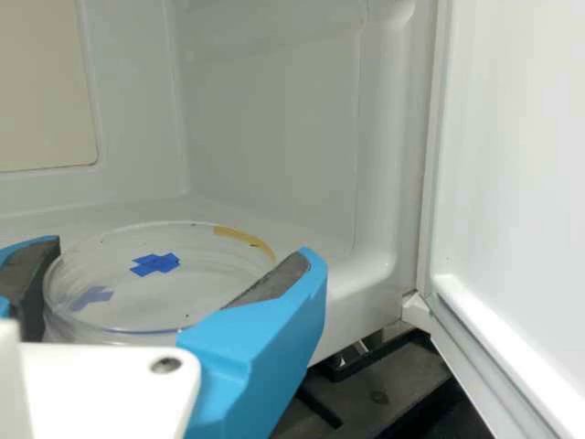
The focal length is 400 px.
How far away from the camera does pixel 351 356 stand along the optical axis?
0.771ft

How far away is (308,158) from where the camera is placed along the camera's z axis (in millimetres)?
265

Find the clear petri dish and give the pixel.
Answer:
(196, 297)

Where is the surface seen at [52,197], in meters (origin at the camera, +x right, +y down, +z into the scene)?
(-0.213, -0.019, 0.353)

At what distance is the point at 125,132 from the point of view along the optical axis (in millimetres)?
376

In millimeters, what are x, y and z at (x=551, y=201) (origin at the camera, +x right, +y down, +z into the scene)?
(73, -5, 116)

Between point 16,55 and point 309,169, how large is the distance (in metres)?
0.26

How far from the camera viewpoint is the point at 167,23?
0.38 metres

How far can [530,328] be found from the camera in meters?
0.13

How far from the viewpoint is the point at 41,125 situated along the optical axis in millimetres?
338

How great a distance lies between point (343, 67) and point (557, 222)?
15.2 cm

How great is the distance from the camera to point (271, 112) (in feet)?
0.96

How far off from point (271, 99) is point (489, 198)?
185 mm

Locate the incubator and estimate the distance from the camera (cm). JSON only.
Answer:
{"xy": [269, 119], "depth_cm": 29.4}

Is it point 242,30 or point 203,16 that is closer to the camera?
point 242,30

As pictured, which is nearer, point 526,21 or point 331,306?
point 526,21

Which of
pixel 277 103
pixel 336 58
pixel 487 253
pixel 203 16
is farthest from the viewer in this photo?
pixel 203 16

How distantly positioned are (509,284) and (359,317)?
93 mm

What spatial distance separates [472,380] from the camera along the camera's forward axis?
17.5 centimetres
